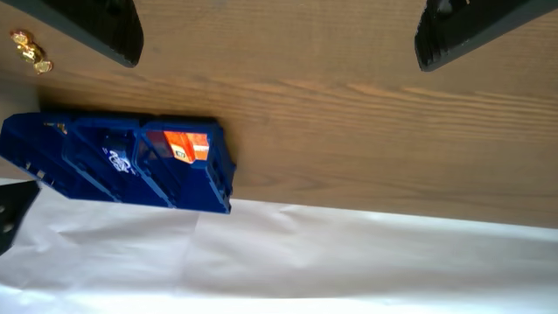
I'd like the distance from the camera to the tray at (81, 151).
39.7 cm.

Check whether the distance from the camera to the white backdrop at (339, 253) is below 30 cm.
No.

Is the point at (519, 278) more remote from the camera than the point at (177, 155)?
Yes.

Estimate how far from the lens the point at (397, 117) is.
35.8 cm.

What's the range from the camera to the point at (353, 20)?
25.8 cm.

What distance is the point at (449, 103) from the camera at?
32.7 cm.

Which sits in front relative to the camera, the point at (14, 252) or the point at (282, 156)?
The point at (282, 156).

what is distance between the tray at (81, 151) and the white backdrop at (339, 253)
45.9 cm.

